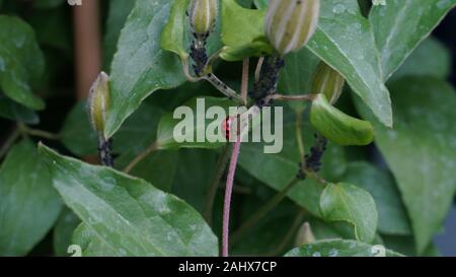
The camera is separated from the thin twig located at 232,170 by 11.7 inches.
